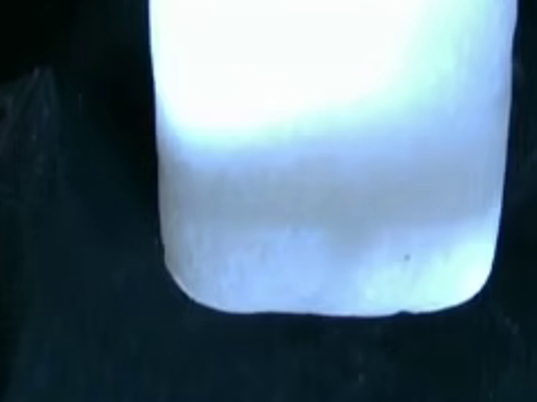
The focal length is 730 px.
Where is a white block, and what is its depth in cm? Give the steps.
Position in the image: (332, 62)
Edges: (152, 63), (511, 63)
Size in the image = 511 - 152 = 359 px
True size ≈ 5.8 cm
Distance from the camera = focal length × true size / size in the image = 730 × 5.8 / 359 = 11.8 cm
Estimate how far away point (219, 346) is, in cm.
15.5
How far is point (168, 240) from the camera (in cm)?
12.9
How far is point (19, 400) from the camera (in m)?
0.160
